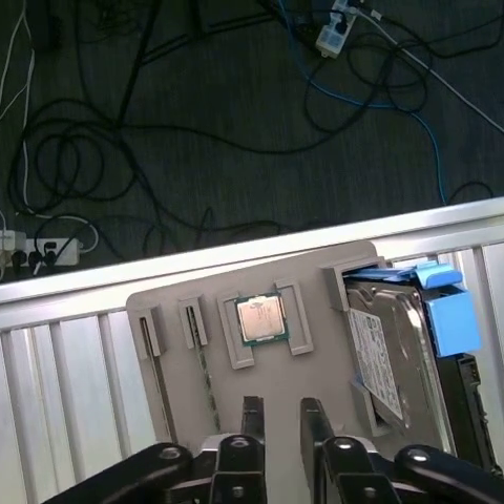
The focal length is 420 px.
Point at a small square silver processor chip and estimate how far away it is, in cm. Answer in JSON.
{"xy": [259, 312], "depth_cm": 32.1}
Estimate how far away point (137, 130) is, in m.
1.139
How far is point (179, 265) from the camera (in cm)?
33.9
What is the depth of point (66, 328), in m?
0.333
